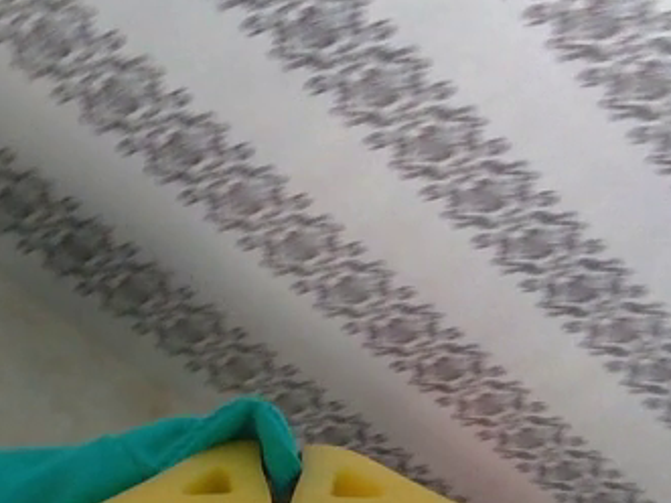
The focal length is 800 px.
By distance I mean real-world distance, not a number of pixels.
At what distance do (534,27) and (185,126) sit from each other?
0.244m

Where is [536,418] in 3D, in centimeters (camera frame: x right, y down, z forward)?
(17.7, 14.7, 73.4)

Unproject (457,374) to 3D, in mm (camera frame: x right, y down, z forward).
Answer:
(103, 104, 702)

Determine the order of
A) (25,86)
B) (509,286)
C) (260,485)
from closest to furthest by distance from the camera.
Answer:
(260,485), (25,86), (509,286)

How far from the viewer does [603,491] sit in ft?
2.604

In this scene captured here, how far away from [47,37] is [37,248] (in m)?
0.184

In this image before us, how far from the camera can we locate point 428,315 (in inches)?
26.08

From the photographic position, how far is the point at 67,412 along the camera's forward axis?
24.46 inches

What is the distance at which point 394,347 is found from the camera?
68.4 centimetres

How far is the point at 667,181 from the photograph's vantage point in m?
0.581

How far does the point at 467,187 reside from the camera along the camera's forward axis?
58.6cm

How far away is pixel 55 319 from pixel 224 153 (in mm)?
221

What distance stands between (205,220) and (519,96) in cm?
24.6

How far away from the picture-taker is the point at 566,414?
0.730m

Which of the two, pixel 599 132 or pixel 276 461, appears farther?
pixel 599 132

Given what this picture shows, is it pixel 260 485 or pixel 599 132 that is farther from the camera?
pixel 599 132

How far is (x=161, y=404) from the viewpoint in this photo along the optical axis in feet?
2.313

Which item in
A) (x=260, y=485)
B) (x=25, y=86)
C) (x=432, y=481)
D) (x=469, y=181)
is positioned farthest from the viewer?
(x=432, y=481)

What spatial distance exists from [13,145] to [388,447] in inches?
16.98

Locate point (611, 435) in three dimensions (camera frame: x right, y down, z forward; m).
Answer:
(0.245, 0.163, 0.744)

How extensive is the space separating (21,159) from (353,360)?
318mm

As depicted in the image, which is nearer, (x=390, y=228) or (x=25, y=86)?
(x=25, y=86)

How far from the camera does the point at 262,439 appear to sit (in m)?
0.089
